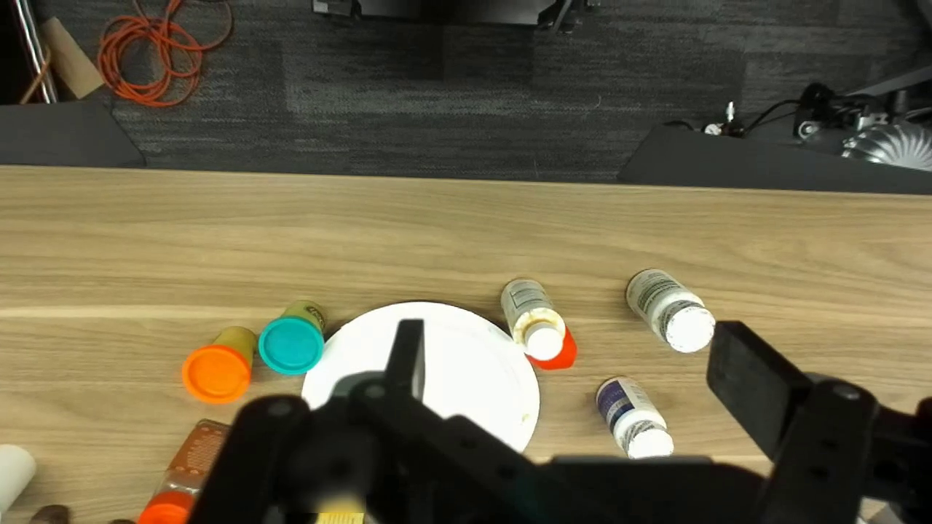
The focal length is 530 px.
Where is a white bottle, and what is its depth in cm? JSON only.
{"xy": [678, 317], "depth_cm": 41.3}
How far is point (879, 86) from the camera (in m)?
1.306
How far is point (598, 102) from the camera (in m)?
1.501
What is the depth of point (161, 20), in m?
1.354
